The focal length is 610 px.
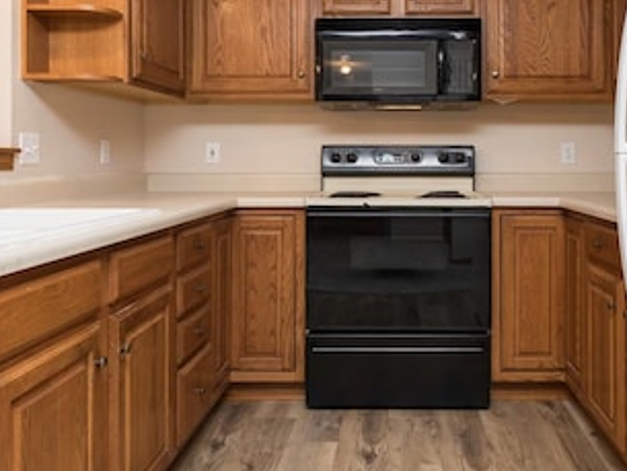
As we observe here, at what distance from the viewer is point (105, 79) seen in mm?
2301

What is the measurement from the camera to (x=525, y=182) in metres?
3.01

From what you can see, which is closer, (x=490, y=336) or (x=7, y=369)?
(x=7, y=369)

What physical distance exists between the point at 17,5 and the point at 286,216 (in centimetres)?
126

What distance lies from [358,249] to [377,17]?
1085mm

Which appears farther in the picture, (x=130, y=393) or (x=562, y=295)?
(x=562, y=295)

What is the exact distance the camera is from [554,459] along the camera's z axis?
2.13m

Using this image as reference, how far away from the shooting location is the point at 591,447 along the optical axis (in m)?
2.21

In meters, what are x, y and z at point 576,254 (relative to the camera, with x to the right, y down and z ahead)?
(1.07, 0.07, 2.38)

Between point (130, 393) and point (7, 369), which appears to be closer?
point (7, 369)

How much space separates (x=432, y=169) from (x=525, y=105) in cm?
58

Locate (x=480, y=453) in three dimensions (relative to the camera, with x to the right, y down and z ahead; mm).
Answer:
(604, 767, 2209)

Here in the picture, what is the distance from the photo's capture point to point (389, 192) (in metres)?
3.05

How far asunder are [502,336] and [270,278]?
103cm

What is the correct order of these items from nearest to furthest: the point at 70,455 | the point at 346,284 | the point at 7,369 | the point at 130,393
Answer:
the point at 7,369
the point at 70,455
the point at 130,393
the point at 346,284

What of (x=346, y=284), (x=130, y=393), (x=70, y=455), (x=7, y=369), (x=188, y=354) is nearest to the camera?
(x=7, y=369)

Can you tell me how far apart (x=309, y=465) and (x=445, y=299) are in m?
0.85

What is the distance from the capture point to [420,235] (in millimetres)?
2551

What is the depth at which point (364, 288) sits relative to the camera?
8.57 feet

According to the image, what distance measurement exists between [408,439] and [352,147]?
55.8 inches

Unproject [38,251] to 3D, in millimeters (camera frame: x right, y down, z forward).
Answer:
(-497, 23, 1204)

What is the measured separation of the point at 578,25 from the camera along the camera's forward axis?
264cm

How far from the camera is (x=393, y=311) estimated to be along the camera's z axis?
261cm
